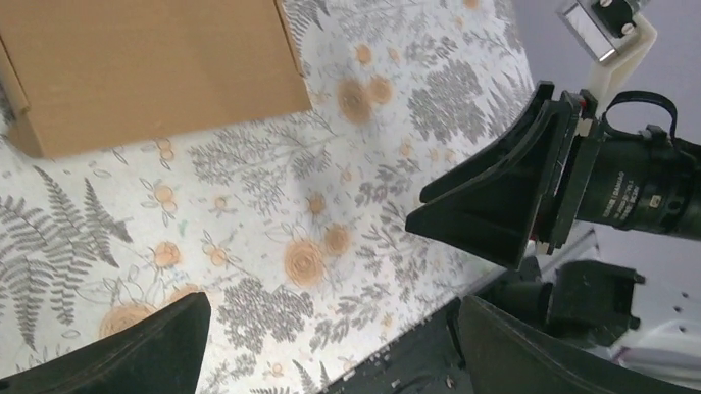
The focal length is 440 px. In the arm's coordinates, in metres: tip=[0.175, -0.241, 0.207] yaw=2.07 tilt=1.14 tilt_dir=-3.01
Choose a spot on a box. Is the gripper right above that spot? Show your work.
Box: at (126, 70)
Spot straight below the gripper: (162, 308)
Gap right in the image ~ -0.041 m
Gap up in the image ~ 0.149 m
Image right, in the arm's axes = (cos(yaw), sin(yaw)) = (cos(2.07), sin(2.07)) = (-0.479, 0.878)
Image up, in the arm's axes = (-sin(yaw), cos(yaw)) = (-0.878, -0.479)
Move = gap right * image right + gap up * image up = -0.041 * (-0.479, 0.878) + 0.149 * (-0.878, -0.479) = (-0.111, -0.107) m
Target = tip + move = (0.175, -0.241) + (-0.111, -0.107) = (0.064, -0.348) m
Length of the move = sqrt((-0.111)**2 + (-0.107)**2) = 0.154 m
Lined up (within 0.02 m)? 0.154 >= 0.02, so no
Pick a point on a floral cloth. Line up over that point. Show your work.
Floral cloth: at (249, 213)
Spot straight below the gripper: (162, 308)
Gap right in the image ~ 0.064 m
Gap up in the image ~ 0.077 m
Image right, in the arm's axes = (cos(yaw), sin(yaw)) = (cos(2.07), sin(2.07)) = (-0.479, 0.878)
Image up, in the arm's axes = (-sin(yaw), cos(yaw)) = (-0.878, -0.479)
Move = gap right * image right + gap up * image up = 0.064 * (-0.479, 0.878) + 0.077 * (-0.878, -0.479) = (-0.098, 0.019) m
Target = tip + move = (0.175, -0.241) + (-0.098, 0.019) = (0.077, -0.222) m
Length of the move = sqrt((-0.098)**2 + 0.019**2) = 0.100 m
Already lined up (within 0.02 m)? 0.100 >= 0.02, so no
